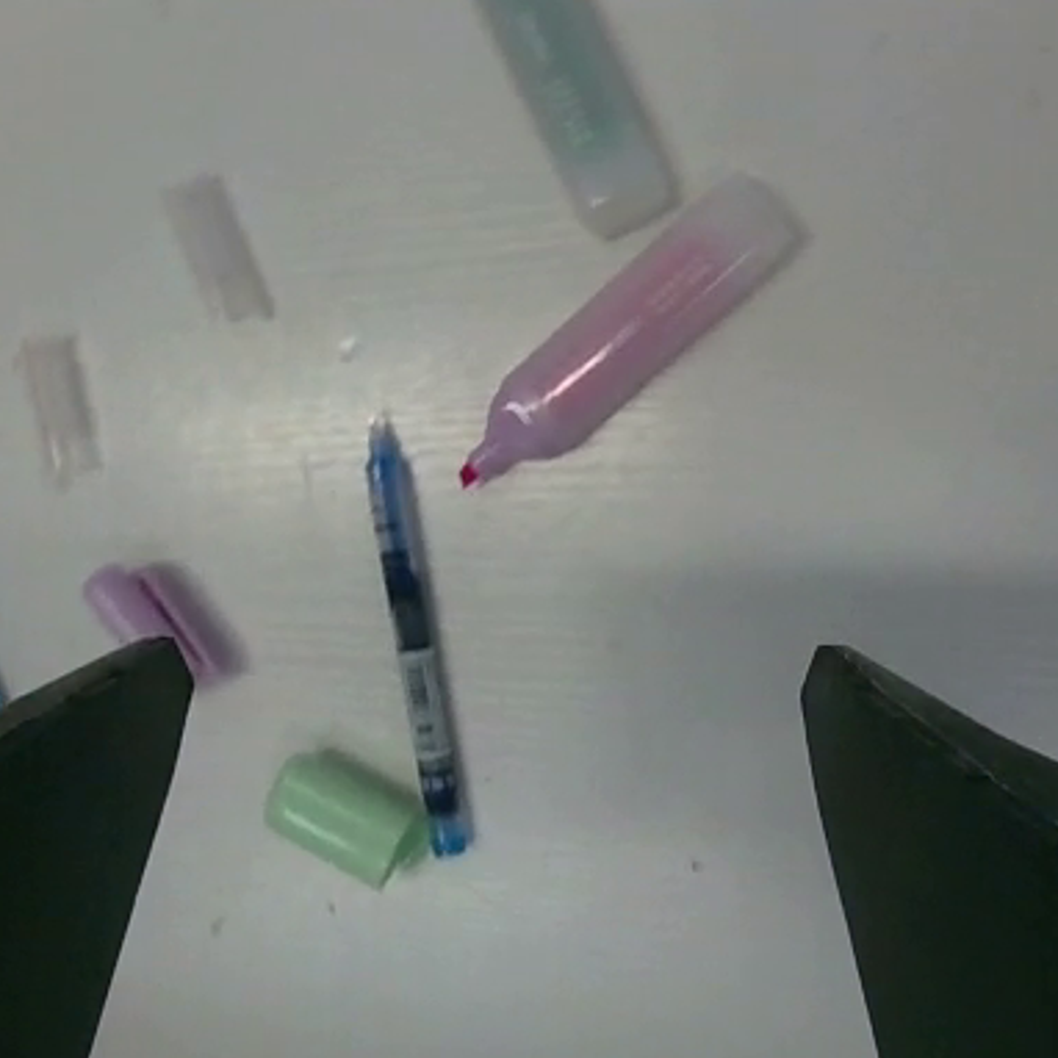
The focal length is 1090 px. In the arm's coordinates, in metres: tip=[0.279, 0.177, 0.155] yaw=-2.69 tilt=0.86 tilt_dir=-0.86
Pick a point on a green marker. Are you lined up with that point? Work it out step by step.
Green marker: pixel (552, 40)
Where the gripper would land if lowered vertically: (664, 579)
Offset right in the image ≈ -0.025 m
Offset up in the image ≈ 0.133 m
Image right, in the arm's axes = (cos(yaw), sin(yaw)) = (cos(-2.69), sin(-2.69)) = (-0.900, -0.436)
Image up, in the arm's axes = (-sin(yaw), cos(yaw)) = (0.436, -0.900)
Move = offset right · image right + offset up · image up = -0.025 · (-0.900, -0.436) + 0.133 · (0.436, -0.900) = (0.080, -0.109) m
Target = tip + move = (0.279, 0.177) + (0.080, -0.109) = (0.359, 0.068) m
Length of the move = √(0.080² + (-0.109)²) = 0.135 m
Lined up (within 0.02 m)? 0.135 ≥ 0.02, so no
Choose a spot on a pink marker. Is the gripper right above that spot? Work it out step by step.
Pink marker: pixel (738, 234)
Where the gripper would land if lowered vertically: (664, 579)
Offset right in the image ≈ 0.018 m
Offset up in the image ≈ 0.086 m
Image right, in the arm's axes = (cos(yaw), sin(yaw)) = (cos(-2.69), sin(-2.69)) = (-0.900, -0.436)
Image up, in the arm's axes = (-sin(yaw), cos(yaw)) = (0.436, -0.900)
Move = offset right · image right + offset up · image up = 0.018 · (-0.900, -0.436) + 0.086 · (0.436, -0.900) = (0.021, -0.085) m
Target = tip + move = (0.279, 0.177) + (0.021, -0.085) = (0.300, 0.092) m
Length of the move = √(0.021² + (-0.085)²) = 0.088 m
Lined up (within 0.02 m)? 0.088 ≥ 0.02, so no
